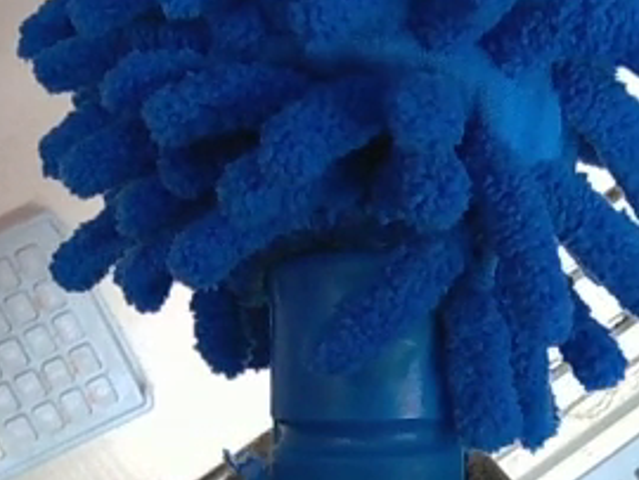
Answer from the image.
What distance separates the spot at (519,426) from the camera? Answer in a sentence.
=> The z-distance from the camera to the spot at (519,426) is 10.7 cm.
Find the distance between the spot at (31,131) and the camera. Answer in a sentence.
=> The camera is separated from the spot at (31,131) by 34.4 cm.
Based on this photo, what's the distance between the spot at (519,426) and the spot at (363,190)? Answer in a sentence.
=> The direct distance between the spot at (519,426) and the spot at (363,190) works out to 3.3 cm.
